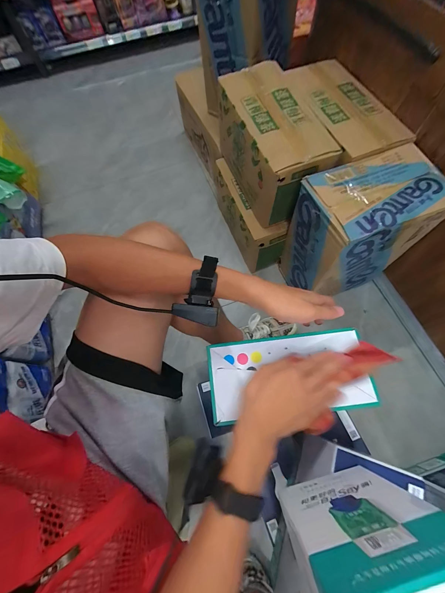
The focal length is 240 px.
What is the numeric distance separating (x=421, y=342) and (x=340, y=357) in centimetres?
56.9

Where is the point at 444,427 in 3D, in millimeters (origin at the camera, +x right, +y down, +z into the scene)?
(641, 379, 698)

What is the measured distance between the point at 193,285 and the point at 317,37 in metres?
0.926

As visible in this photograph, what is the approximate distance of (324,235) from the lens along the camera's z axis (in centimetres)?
58.1

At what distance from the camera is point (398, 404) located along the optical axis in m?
0.772

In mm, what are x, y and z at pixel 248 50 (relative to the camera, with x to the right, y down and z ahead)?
(72, -677, 664)

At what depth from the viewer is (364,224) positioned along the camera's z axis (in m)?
0.509

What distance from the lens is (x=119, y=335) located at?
0.419m

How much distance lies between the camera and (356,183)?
555mm

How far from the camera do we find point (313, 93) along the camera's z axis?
0.623 metres

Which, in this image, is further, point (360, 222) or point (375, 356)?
point (360, 222)

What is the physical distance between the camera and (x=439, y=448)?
27.20 inches

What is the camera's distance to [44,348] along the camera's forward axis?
0.822 metres

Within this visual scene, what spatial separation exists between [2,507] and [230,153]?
0.849 meters

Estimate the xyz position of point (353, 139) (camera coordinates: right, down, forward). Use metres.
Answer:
(0.322, -0.386, 0.596)

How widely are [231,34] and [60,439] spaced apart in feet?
3.198

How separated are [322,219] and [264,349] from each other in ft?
1.112

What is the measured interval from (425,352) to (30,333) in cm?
100.1

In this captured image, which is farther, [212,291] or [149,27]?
[149,27]

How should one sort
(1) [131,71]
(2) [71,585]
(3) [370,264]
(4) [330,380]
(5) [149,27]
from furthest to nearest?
1. (1) [131,71]
2. (5) [149,27]
3. (3) [370,264]
4. (4) [330,380]
5. (2) [71,585]

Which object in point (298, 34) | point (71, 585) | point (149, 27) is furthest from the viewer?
point (149, 27)

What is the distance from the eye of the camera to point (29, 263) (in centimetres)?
26.9

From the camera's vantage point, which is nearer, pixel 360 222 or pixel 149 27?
pixel 360 222
